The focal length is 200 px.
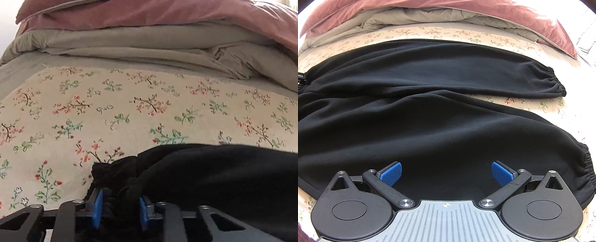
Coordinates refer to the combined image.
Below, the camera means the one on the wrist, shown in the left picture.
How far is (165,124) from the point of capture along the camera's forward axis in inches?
9.84

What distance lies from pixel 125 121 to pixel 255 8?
1.279 feet

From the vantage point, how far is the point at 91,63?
42.5 cm

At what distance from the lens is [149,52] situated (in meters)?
0.412

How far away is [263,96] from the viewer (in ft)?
1.080

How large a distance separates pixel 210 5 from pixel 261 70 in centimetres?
17.8

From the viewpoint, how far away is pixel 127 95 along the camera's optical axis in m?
0.303

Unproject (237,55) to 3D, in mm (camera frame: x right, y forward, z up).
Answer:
(197, 380, 147)

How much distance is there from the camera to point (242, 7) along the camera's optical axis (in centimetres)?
34.1

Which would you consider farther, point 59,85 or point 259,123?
point 59,85

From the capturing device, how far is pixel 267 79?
15.49 inches

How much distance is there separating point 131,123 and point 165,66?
0.655 feet

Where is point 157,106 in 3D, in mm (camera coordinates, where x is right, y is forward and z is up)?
(12, 279, 21)

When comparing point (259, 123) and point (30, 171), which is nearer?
point (30, 171)

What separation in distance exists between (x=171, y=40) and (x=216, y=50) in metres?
0.101

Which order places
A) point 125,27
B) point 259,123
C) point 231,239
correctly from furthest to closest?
point 125,27
point 259,123
point 231,239

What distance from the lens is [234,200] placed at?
0.500 feet
